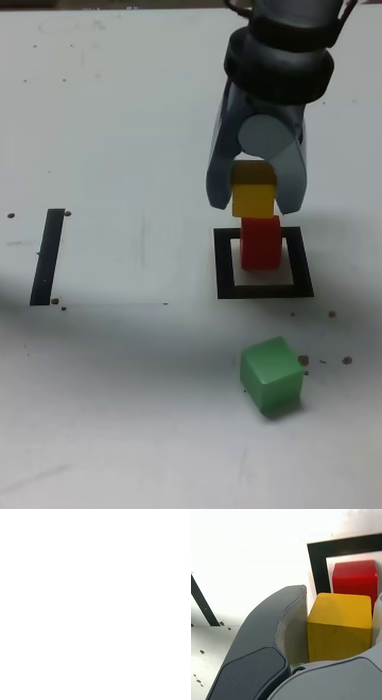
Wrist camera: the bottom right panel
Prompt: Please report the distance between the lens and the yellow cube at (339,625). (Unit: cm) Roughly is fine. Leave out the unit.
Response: 11

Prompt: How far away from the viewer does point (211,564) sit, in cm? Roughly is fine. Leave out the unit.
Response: 26

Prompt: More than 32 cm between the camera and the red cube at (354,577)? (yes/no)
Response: no

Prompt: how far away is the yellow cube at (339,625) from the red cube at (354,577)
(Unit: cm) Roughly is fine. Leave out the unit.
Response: 7

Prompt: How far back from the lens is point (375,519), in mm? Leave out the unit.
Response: 168

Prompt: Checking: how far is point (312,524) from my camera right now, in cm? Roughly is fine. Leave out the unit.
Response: 19

